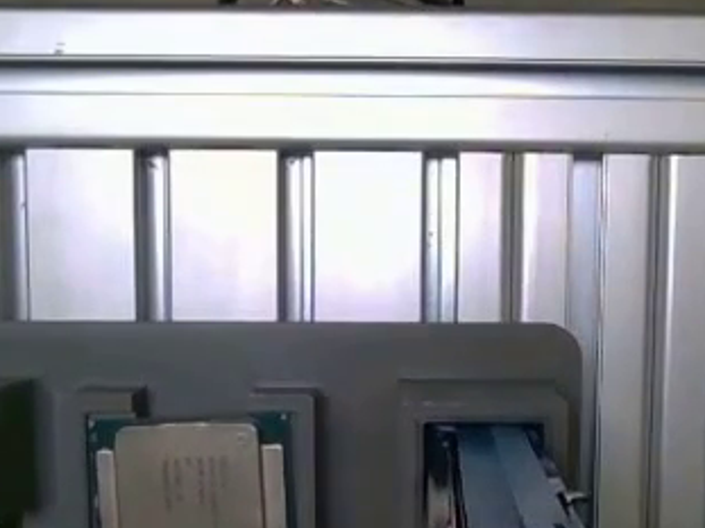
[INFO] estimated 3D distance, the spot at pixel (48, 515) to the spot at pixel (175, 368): 5.3 centimeters
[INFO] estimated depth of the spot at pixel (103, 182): 25.3 centimeters
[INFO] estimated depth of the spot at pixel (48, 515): 24.2 centimeters
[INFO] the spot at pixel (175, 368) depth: 24.1 centimeters
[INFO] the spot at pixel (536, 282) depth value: 24.5 centimeters
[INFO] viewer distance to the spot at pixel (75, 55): 25.3 centimeters
